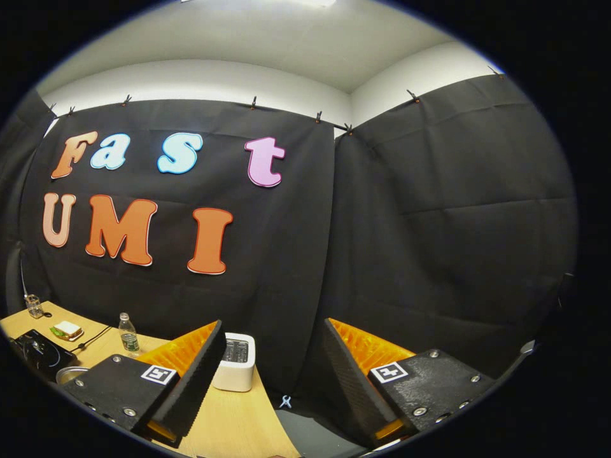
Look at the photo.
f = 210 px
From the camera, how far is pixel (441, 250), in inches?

20.5 inches

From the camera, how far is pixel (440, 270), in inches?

20.1 inches

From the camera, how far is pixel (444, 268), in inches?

19.7 inches

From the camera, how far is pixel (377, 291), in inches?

26.6 inches

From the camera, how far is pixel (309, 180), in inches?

35.9 inches

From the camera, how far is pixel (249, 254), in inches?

32.5 inches

